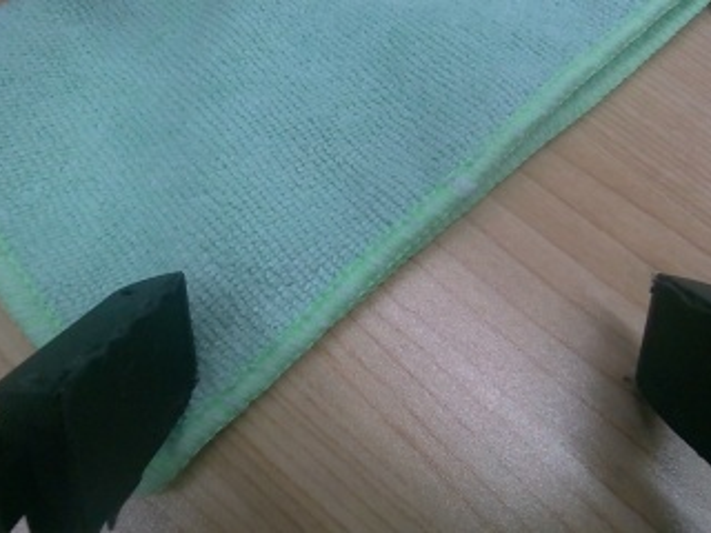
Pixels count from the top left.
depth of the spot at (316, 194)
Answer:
It's roughly 0.113 m from the lens.
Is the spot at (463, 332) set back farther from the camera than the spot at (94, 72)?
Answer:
No.
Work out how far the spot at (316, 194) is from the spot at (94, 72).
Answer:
They're about 0.074 m apart.
